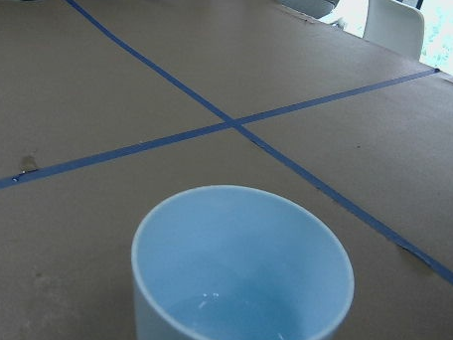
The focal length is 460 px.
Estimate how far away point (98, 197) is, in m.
0.307
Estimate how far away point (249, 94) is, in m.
0.494
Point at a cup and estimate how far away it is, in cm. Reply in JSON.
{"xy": [244, 279], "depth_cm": 21.2}
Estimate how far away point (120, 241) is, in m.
0.274
